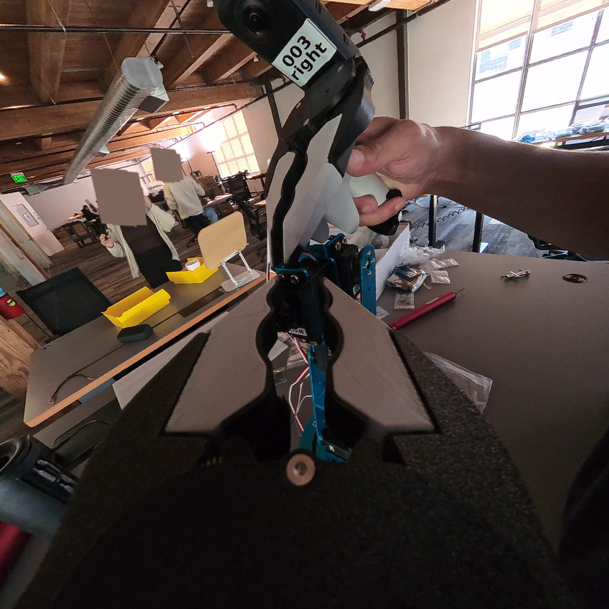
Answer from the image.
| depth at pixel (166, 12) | 337.8 centimetres |
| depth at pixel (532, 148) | 24.4 centimetres |
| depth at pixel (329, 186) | 15.4 centimetres |
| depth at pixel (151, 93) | 359.1 centimetres |
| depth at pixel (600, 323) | 41.2 centimetres |
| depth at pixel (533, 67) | 417.7 centimetres |
